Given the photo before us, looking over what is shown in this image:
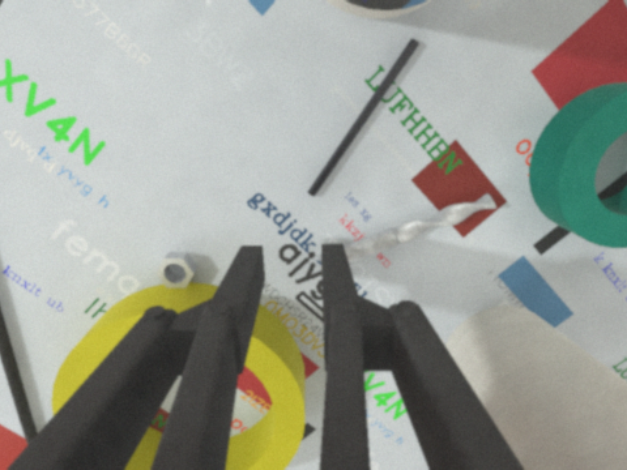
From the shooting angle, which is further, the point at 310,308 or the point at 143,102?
the point at 310,308

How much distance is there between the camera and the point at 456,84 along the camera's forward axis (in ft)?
0.459

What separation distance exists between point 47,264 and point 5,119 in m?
0.057

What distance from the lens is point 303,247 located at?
0.526 ft

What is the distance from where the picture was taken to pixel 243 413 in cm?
19.0

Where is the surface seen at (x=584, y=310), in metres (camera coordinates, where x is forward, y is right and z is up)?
(0.174, 0.121, -0.034)

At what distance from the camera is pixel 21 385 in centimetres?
17.8

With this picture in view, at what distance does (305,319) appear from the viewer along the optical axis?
0.172 meters

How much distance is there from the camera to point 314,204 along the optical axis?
154 mm

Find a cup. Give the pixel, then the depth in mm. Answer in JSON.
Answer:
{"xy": [568, 401], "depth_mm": 114}

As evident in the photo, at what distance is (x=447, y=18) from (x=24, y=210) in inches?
6.71

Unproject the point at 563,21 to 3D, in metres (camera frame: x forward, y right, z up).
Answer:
(0.134, 0.086, 0.073)

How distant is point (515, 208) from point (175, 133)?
5.29 inches

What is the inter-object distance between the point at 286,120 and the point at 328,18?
0.036 m

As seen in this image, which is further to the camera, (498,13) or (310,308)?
(310,308)

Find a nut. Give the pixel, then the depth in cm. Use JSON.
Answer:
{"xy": [170, 276], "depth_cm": 16.0}

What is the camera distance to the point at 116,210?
0.153 m

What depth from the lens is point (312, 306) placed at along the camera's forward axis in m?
0.170
